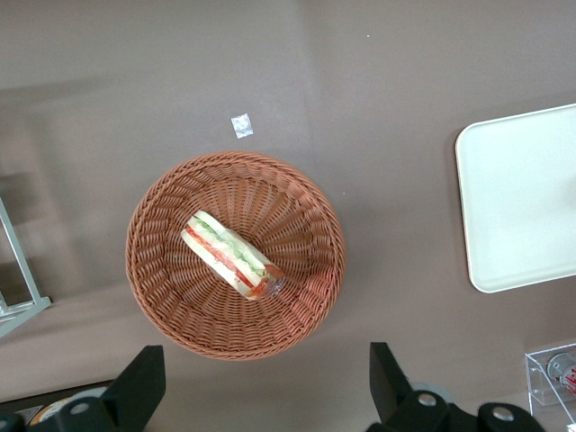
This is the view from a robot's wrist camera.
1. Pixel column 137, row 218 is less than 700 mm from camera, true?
yes
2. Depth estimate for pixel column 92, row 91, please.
483 mm
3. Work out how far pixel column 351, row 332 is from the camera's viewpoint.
561 mm
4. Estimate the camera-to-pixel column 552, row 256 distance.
550 mm
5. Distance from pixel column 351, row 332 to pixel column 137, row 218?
366 mm
